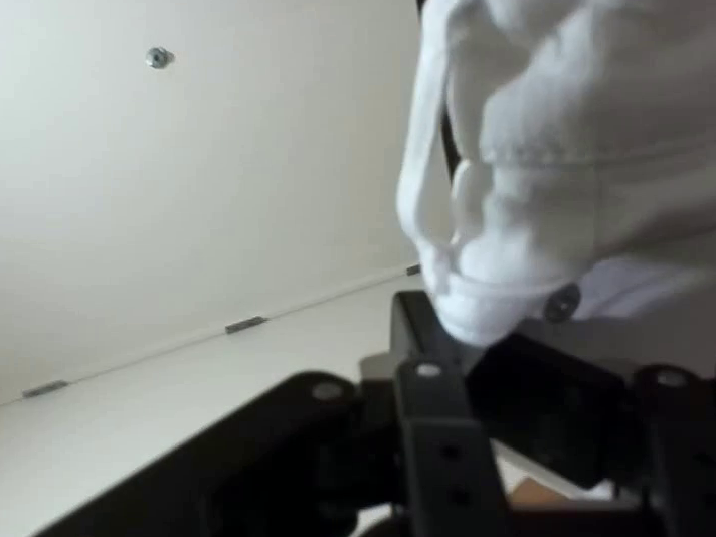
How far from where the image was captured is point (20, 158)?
81.80 inches

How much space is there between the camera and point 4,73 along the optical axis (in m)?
2.022

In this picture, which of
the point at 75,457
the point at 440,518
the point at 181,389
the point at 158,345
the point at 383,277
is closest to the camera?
the point at 440,518

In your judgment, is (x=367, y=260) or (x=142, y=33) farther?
(x=367, y=260)

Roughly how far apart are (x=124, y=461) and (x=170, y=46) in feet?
3.958

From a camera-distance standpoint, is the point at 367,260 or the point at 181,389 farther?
the point at 367,260

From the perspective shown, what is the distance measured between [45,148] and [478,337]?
2.199 meters

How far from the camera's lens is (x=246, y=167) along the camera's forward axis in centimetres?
233.2

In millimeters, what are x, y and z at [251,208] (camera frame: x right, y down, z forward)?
(-344, -193, 2360)

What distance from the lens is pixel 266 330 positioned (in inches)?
93.25

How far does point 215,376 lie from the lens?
2128 millimetres

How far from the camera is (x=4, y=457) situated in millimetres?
1923

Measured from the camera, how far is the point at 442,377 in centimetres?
12.6

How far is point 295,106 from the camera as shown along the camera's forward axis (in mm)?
2356

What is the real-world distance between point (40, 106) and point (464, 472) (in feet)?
7.348

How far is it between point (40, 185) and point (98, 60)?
15.83 inches

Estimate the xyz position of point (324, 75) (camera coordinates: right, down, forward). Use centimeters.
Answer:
(-11.1, -62.1, 237.3)

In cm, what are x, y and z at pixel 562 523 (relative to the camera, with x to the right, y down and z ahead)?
(2.6, 3.2, 9.5)

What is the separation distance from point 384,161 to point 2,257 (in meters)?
1.246

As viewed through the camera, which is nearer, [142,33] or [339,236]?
[142,33]

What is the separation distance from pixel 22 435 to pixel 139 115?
3.251 ft

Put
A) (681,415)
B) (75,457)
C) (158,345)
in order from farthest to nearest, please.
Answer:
(158,345) > (75,457) > (681,415)

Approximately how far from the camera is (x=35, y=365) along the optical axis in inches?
86.43
